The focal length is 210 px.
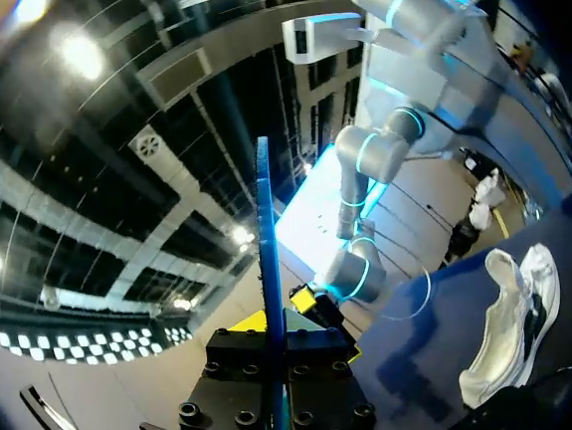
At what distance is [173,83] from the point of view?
2275mm

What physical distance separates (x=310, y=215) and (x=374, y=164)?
4.641 feet

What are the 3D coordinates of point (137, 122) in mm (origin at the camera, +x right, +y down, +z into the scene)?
(-2238, -1453, 2403)

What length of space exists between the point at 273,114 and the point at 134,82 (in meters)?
2.953

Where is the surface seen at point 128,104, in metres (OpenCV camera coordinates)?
(-2.256, -1.670, 2.103)

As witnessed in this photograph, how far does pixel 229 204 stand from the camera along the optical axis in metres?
4.989

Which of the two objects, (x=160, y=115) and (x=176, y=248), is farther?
(x=176, y=248)

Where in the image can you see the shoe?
(510, 322)

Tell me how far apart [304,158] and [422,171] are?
392.6 cm

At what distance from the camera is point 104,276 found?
313.3cm

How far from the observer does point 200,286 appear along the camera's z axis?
233.54 inches

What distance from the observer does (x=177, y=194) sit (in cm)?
376.7

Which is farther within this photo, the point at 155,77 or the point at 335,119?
the point at 335,119

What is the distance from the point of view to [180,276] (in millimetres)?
4999

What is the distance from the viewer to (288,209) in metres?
1.971

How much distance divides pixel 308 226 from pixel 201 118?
2.802 m

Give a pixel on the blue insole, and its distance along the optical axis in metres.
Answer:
[267, 262], 0.083 metres

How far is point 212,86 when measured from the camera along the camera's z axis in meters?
2.947
